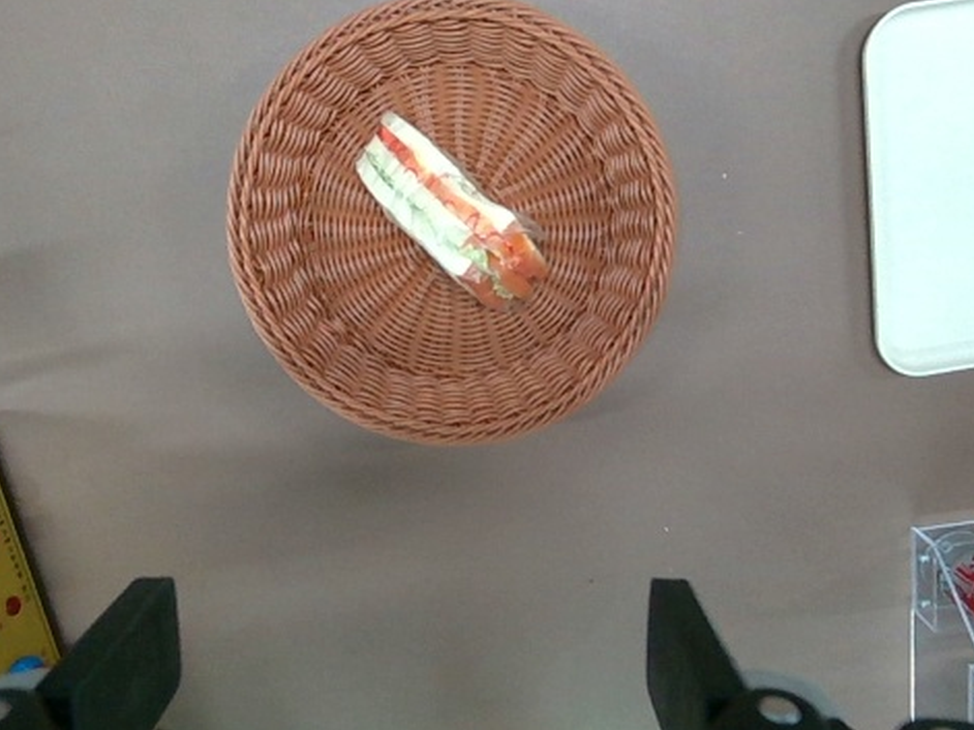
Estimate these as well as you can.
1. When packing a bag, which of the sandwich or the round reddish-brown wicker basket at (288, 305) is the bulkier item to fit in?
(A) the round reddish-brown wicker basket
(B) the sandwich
(A)
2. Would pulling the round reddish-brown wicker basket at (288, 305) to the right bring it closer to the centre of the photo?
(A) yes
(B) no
(A)
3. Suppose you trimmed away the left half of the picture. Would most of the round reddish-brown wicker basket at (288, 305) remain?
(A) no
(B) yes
(A)
